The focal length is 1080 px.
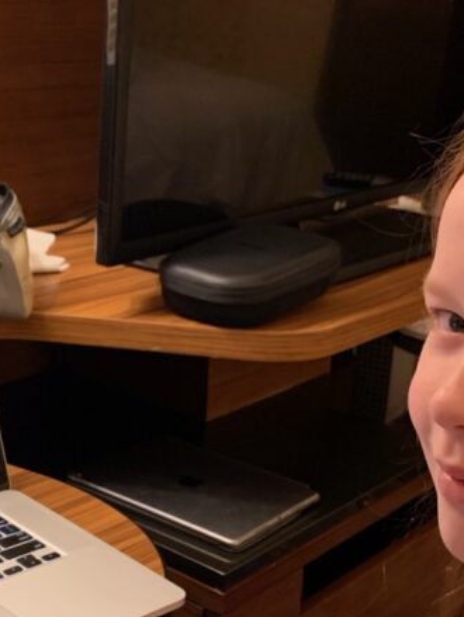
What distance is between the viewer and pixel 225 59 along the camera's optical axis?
124 cm

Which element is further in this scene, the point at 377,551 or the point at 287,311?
the point at 377,551

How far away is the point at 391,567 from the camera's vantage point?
1.40m

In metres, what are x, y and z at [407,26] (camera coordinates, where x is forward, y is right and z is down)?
(1.54, 0.24, -0.38)

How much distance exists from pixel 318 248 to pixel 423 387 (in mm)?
625

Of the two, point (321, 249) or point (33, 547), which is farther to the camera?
point (321, 249)

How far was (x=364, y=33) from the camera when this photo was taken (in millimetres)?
1462

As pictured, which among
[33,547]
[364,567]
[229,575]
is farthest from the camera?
[364,567]

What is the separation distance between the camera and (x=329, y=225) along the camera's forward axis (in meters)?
1.61

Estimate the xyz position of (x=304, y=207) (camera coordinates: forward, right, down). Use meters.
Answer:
(1.44, 0.09, -0.13)

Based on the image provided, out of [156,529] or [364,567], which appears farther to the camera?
[364,567]

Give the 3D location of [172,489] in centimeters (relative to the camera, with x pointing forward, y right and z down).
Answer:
(121, -7, 20)

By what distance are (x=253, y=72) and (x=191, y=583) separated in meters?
0.59

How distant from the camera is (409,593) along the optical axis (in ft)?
4.80

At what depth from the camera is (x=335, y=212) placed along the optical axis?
1.51 m

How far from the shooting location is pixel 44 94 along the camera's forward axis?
1441 millimetres

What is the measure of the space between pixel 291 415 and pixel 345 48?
48 centimetres

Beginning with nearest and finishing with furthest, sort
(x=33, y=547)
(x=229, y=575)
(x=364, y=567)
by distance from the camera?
(x=33, y=547) < (x=229, y=575) < (x=364, y=567)

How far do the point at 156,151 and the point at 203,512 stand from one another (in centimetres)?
39

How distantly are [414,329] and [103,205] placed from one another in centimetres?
55

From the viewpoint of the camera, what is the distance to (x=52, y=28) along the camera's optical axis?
4.71 feet

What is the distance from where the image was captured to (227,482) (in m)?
1.24

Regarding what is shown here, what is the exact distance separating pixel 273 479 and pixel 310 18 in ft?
1.85
